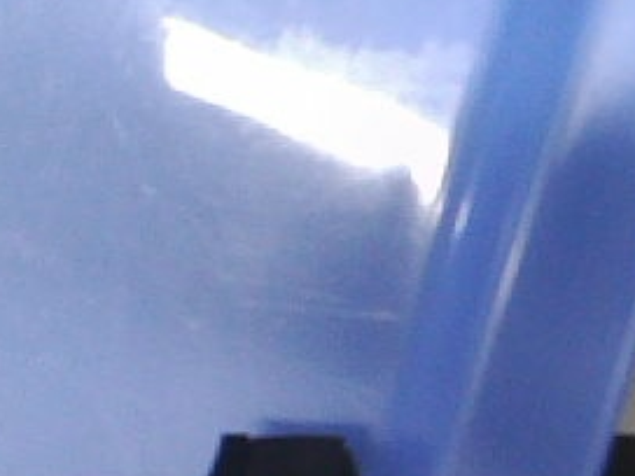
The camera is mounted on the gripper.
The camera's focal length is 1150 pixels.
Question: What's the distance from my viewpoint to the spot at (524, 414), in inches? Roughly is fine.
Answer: approximately 4 in

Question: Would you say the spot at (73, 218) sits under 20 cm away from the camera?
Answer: yes

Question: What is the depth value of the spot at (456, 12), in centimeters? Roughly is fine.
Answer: approximately 13 cm

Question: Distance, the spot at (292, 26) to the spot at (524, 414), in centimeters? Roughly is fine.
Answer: approximately 5 cm

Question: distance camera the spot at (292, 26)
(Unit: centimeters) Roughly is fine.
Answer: approximately 13 cm

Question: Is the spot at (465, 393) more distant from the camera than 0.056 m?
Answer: yes

